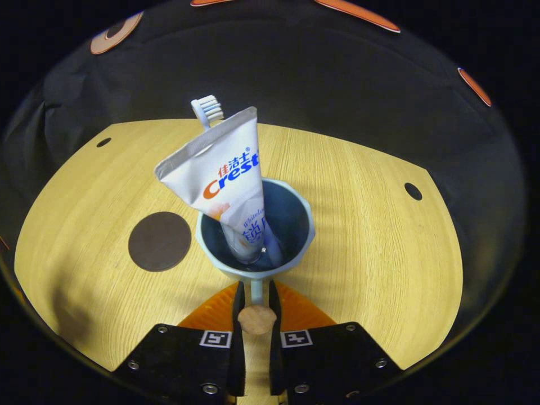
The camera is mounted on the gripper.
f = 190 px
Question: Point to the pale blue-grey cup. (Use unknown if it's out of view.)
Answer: [255, 267]

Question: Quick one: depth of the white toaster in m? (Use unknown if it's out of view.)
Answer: unknown

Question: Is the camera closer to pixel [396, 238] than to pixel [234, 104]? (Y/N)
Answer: Y

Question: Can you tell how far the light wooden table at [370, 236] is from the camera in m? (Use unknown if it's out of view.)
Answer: 0.225

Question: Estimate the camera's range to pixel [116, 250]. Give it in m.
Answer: 0.169

